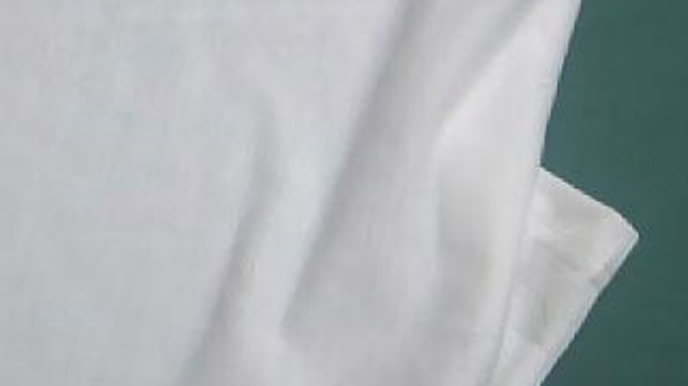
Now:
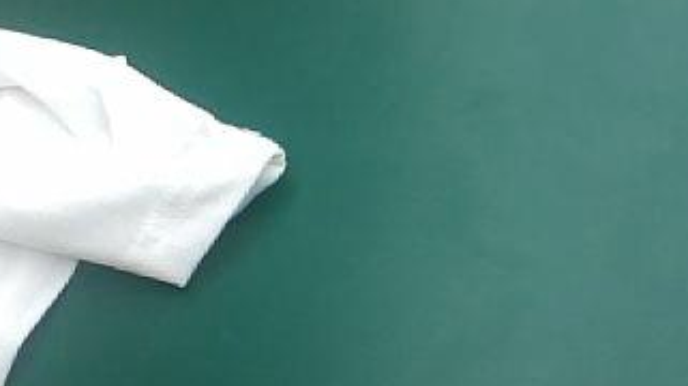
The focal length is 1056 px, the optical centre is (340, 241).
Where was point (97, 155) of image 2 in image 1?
out of view
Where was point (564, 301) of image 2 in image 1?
out of view
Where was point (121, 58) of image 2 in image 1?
out of view
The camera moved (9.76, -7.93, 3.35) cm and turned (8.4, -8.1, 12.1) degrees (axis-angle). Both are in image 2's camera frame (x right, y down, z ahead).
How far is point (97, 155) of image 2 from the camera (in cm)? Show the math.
In image 1: out of view, so can't triangulate
Depth by eye ≈ 37.4 cm
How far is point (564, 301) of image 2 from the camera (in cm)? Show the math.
In image 1: out of view, so can't triangulate
Depth by eye ≈ 32.8 cm
